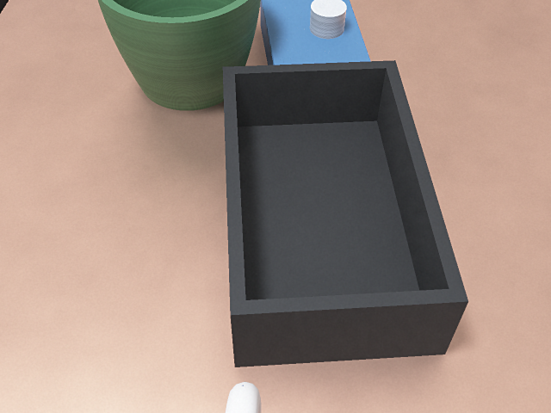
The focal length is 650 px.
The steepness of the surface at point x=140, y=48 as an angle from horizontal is 82 deg.
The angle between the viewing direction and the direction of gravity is 40 deg.
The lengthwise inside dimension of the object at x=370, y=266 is 13.1 centimetres.
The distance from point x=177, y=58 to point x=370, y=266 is 14.0 centimetres.
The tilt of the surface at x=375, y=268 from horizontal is 0 deg.
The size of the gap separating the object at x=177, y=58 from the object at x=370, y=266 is 0.9 centimetres.
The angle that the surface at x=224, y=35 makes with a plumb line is 7 deg.
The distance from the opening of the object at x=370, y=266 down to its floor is 3.6 centimetres.
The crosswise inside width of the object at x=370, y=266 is 7.6 centimetres.
